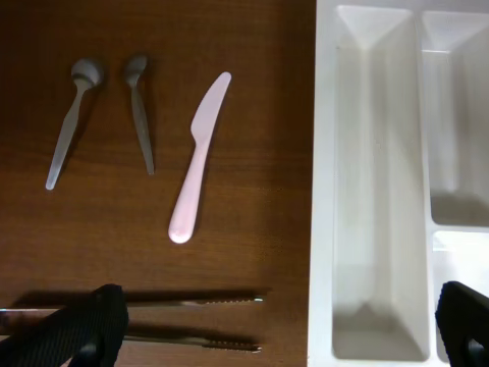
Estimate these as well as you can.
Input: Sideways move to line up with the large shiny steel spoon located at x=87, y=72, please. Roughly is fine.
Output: left 194 mm
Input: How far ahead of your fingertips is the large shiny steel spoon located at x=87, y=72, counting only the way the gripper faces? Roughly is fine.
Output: 268 mm
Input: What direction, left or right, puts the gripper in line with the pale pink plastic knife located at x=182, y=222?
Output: left
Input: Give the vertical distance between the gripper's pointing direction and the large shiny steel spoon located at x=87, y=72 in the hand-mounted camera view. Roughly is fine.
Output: up 29 mm
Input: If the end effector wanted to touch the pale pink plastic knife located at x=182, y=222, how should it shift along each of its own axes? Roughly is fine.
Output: left 91 mm, down 90 mm and forward 182 mm
